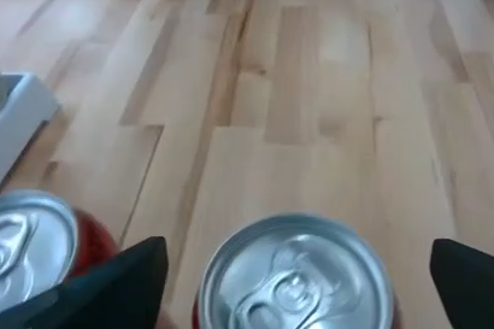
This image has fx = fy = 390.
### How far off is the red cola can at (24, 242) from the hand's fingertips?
Approximately 0.090 m

